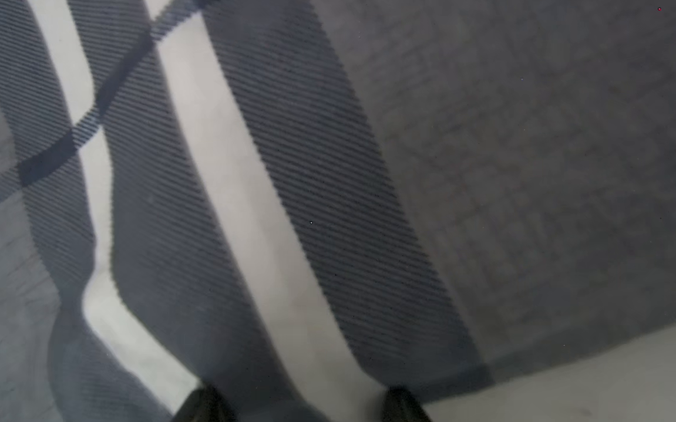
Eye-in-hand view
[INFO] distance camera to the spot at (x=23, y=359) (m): 0.111
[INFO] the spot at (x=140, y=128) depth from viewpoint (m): 0.091
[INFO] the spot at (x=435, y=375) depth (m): 0.098
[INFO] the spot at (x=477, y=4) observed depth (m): 0.085
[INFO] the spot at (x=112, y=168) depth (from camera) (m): 0.095
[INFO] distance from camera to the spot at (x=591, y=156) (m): 0.088
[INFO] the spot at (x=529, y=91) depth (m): 0.087
